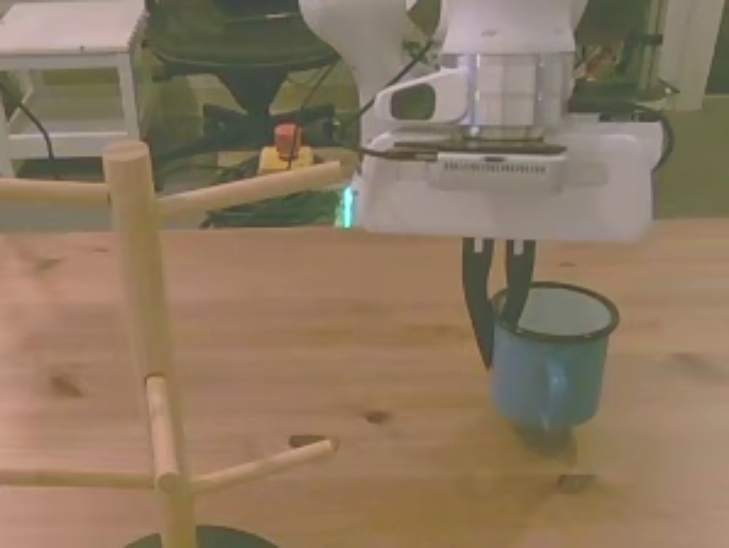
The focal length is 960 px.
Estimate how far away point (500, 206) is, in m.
0.65
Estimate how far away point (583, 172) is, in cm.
63.4
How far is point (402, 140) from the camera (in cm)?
65.3
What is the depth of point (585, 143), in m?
0.63
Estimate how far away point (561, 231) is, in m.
0.65
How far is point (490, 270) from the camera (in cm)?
67.4
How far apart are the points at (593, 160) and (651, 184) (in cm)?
4.0
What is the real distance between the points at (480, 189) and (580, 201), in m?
0.07
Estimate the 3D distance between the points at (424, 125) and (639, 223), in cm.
15.4
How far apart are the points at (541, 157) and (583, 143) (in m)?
0.03
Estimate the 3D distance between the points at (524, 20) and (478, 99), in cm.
5.4
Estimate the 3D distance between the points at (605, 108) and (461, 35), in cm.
10.7
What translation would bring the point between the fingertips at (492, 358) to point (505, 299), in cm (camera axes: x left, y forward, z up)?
-0.3, -2.5, 4.3
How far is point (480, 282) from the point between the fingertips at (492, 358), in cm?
6.1
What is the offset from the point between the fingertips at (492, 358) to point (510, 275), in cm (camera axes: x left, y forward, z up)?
-0.5, -3.1, 6.0
